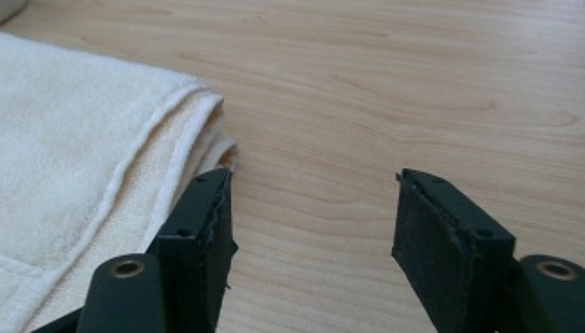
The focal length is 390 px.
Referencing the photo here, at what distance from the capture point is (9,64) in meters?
0.182

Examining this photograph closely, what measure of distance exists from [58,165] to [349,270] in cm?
13.0

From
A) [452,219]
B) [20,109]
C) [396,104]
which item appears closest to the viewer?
[452,219]

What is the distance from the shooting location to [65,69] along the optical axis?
0.597 ft

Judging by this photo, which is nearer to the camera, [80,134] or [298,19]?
[80,134]

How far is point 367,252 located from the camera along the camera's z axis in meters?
0.174

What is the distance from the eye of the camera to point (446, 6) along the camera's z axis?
0.309 m

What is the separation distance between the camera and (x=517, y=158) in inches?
8.08

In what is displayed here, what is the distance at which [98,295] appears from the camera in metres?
0.060

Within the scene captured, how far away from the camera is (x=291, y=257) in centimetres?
17.3

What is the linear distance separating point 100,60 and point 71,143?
4.8 centimetres

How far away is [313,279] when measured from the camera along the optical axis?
16.6cm

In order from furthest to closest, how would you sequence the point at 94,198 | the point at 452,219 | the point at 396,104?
the point at 396,104, the point at 94,198, the point at 452,219

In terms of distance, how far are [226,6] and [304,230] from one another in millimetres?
226

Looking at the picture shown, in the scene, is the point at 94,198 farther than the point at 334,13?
No

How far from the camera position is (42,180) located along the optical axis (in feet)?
0.510

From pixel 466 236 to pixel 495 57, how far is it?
0.761ft

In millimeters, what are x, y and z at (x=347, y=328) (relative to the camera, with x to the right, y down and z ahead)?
(21, 63, 152)

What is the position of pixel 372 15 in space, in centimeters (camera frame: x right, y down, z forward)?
(6.2, -11.6, 30.6)

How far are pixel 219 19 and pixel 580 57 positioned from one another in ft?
0.840

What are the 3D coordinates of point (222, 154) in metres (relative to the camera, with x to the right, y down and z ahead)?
(-0.034, -0.006, 0.194)

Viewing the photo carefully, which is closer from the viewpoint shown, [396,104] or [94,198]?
[94,198]

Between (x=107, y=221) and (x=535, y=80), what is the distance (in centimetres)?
25.2
